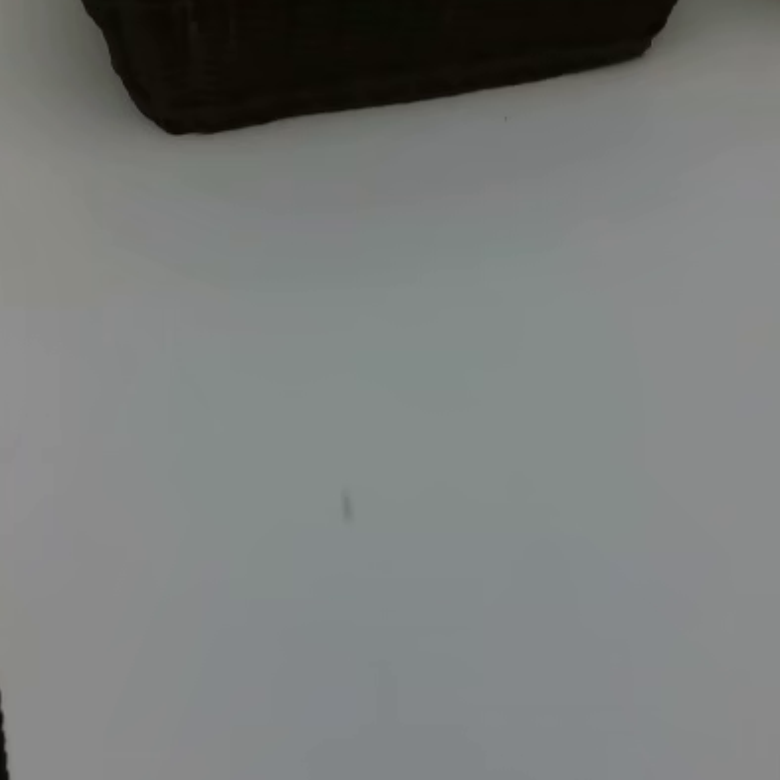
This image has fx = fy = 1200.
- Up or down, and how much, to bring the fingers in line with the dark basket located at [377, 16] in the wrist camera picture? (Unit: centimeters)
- 3.2 centimetres up.
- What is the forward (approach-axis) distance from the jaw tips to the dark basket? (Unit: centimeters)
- About 39.4 centimetres.
